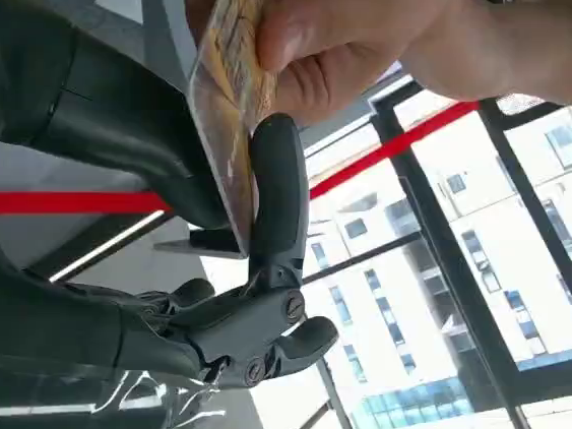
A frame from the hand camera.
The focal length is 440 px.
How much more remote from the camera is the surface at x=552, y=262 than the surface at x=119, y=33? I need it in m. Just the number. 1.42
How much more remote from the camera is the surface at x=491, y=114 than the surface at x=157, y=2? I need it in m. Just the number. 1.93
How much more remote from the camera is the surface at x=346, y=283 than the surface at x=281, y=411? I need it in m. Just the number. 0.62
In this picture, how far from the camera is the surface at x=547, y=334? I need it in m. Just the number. 3.17
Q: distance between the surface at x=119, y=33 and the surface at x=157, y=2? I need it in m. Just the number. 0.44
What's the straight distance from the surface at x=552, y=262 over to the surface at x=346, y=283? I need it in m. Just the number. 1.59
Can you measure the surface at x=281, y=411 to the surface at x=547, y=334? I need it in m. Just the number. 2.00
